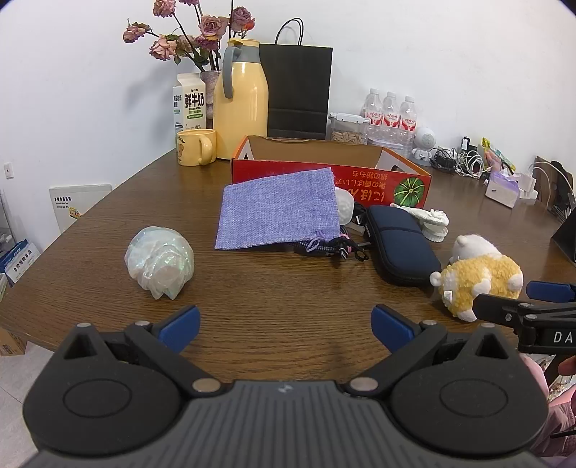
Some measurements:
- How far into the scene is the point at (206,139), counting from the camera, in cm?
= 55.0
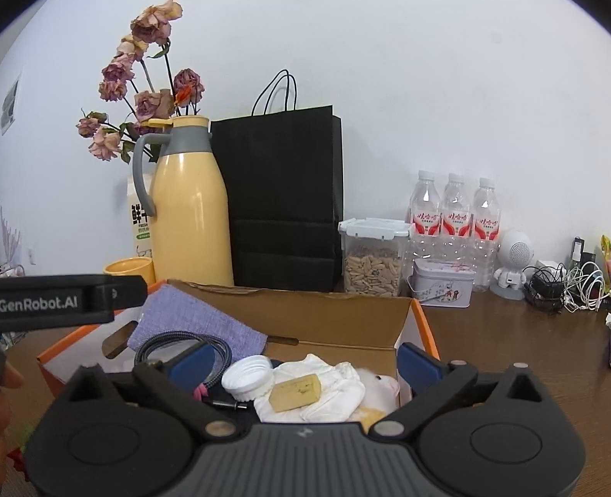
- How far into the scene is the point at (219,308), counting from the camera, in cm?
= 36.0
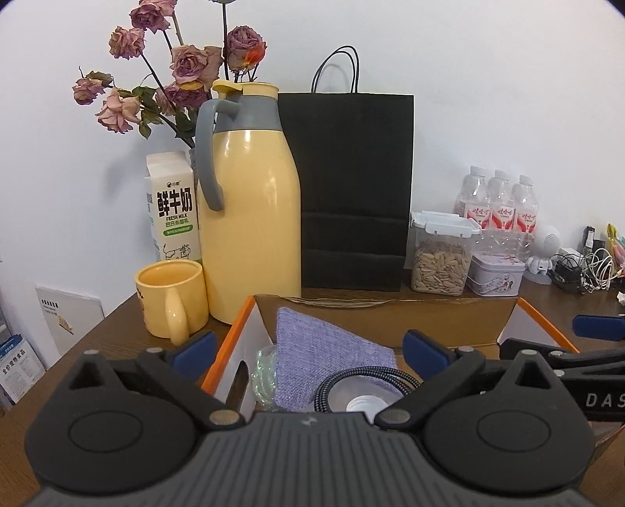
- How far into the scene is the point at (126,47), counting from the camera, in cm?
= 31.1
